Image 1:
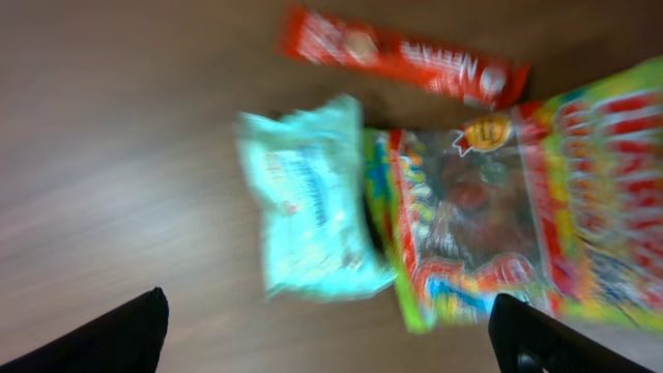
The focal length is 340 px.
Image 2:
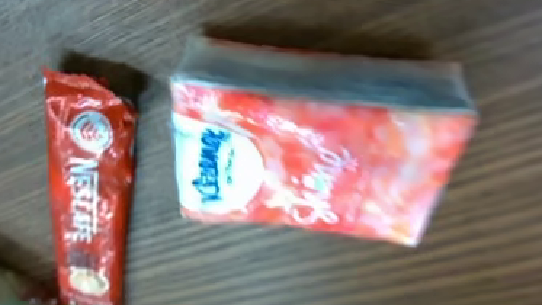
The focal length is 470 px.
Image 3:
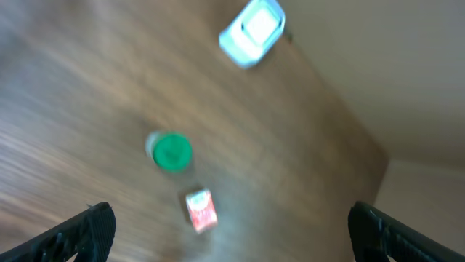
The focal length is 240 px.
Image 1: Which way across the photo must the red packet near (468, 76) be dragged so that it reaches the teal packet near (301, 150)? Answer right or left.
left

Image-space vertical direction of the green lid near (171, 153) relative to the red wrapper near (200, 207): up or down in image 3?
up

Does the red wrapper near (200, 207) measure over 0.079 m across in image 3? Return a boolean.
false

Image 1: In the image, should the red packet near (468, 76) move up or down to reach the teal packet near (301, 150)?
down

